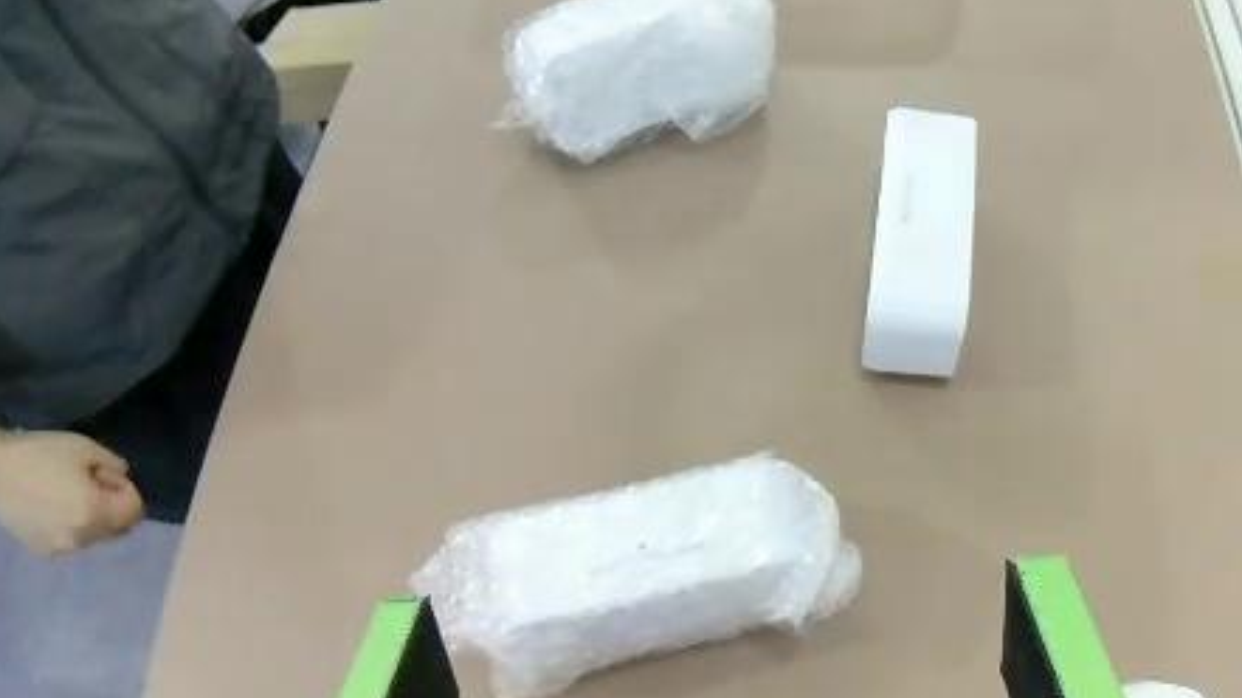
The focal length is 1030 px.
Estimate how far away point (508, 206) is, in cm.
60.3
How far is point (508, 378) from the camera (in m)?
0.542
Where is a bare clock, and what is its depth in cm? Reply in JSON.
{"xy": [922, 235], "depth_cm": 48.3}
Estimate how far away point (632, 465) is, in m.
0.511
